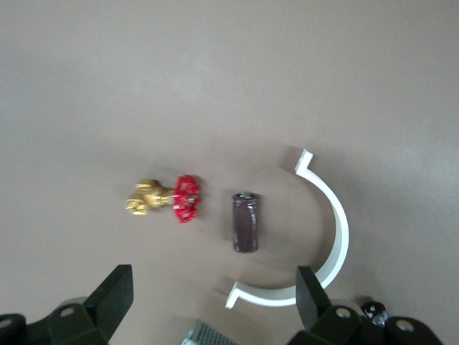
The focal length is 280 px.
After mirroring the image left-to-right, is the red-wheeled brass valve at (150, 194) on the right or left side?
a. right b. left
a.
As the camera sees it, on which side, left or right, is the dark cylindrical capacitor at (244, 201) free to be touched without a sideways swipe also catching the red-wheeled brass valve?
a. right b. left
a.
